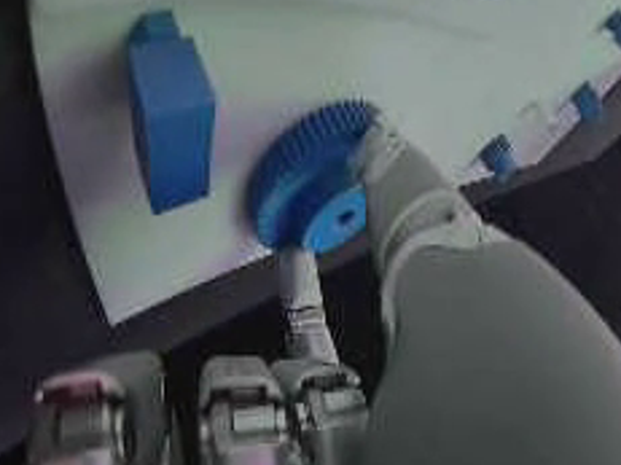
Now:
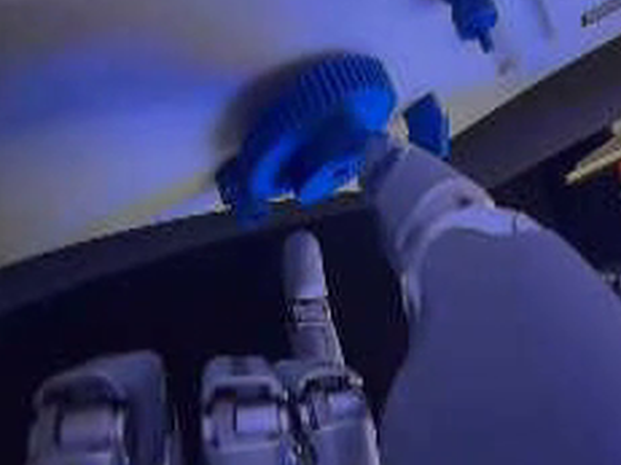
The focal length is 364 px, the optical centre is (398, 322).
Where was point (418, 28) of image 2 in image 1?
[591, 47]
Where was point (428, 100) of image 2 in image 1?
[587, 87]
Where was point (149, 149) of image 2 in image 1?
[468, 132]
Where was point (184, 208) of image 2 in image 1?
[455, 179]
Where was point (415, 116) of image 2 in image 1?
[581, 98]
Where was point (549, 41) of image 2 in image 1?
out of view
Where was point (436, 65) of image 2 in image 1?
[593, 64]
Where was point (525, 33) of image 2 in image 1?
out of view
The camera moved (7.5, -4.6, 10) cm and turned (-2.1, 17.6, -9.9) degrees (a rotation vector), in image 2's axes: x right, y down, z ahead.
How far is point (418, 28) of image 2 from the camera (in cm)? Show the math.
Match in image 1: (591, 47)
Lens distortion: too large to triangulate
Depth by eye ~ 11.0 cm
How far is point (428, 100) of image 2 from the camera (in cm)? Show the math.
Match in image 1: (587, 87)
Lens distortion: too large to triangulate
Depth by eye ~ 16.2 cm
